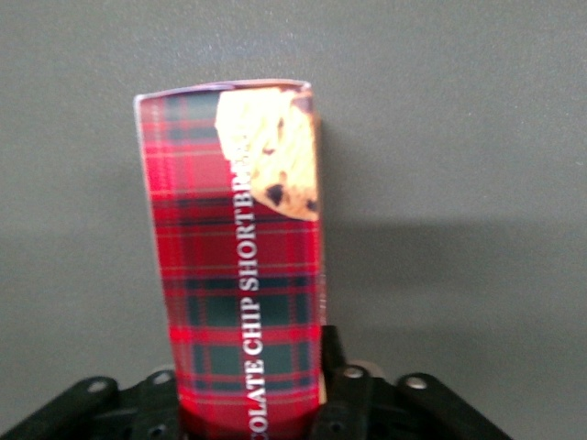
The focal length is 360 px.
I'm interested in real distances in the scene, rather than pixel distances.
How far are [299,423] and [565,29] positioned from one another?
0.553ft

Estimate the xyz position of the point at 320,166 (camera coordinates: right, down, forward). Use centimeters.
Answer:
(1.0, -2.4, 14.9)

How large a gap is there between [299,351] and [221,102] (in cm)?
6.1

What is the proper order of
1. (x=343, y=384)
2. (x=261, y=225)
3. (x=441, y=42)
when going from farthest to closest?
(x=441, y=42) → (x=343, y=384) → (x=261, y=225)

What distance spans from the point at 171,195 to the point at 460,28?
127mm

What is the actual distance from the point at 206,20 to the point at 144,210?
8.2 cm

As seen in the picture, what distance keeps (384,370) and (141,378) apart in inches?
4.59

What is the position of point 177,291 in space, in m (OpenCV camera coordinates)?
(-0.029, 0.016, 0.086)

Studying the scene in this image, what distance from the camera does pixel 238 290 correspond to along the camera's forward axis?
0.279 feet

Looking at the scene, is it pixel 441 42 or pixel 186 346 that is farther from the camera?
pixel 441 42

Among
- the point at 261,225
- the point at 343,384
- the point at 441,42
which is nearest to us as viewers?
the point at 261,225

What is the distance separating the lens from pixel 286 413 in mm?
91

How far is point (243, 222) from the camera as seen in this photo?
3.22 inches

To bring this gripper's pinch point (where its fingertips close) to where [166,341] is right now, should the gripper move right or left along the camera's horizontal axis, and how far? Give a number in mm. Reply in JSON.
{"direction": "left", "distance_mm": 49}

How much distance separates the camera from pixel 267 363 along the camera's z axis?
0.290ft

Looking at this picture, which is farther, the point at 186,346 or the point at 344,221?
the point at 344,221

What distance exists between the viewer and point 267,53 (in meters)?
0.141

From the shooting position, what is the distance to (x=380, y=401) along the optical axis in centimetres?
10.5

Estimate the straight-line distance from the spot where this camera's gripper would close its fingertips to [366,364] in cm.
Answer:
4.6

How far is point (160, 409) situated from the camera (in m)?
0.091

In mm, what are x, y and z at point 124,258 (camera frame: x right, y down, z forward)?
(-76, 15, 156)

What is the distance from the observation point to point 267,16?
139mm

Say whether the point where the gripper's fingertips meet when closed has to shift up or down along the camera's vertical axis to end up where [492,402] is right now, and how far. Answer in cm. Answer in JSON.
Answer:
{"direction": "down", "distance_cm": 3.2}

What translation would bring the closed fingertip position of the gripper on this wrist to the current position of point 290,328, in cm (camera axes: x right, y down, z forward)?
(1.1, -2.7, -7.7)

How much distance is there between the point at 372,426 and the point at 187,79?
14.1cm

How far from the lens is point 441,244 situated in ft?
0.503

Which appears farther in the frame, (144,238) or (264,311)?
(144,238)
